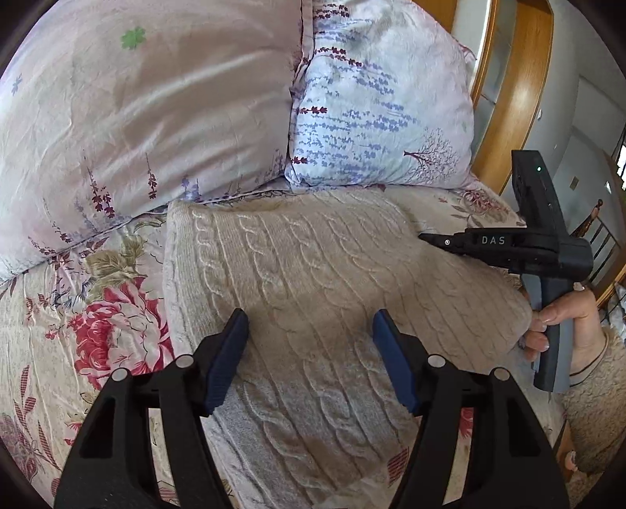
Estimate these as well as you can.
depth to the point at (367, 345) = 11.6 cm.
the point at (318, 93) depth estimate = 24.3 cm.
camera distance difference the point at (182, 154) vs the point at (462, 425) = 7.5 cm.
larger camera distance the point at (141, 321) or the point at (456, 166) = The point at (456, 166).
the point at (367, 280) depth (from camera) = 14.2 cm.
